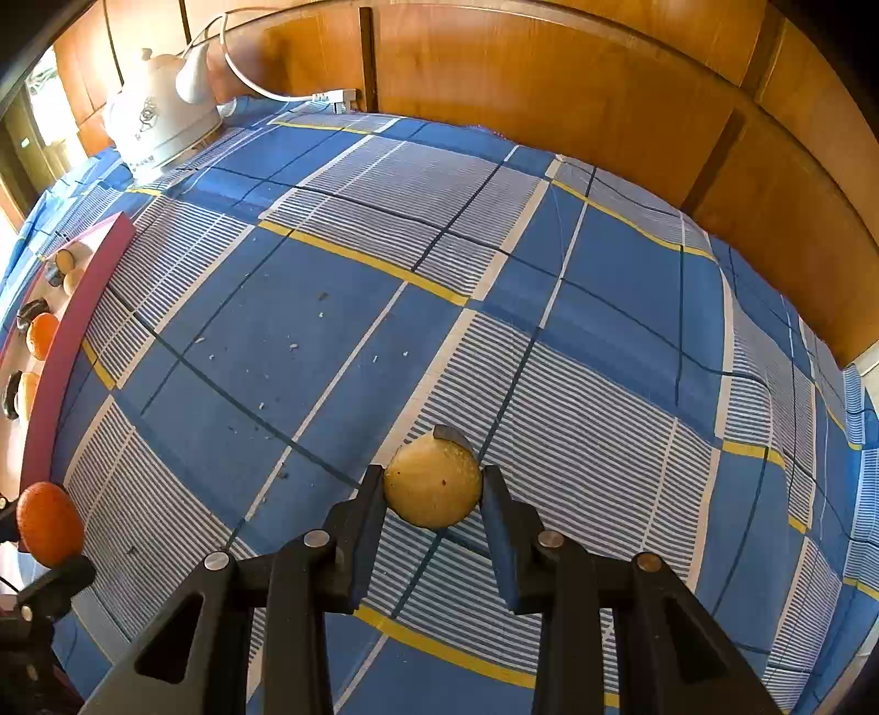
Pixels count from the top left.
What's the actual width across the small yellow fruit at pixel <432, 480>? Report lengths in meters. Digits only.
0.035
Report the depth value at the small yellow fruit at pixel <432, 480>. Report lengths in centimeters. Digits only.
10.8
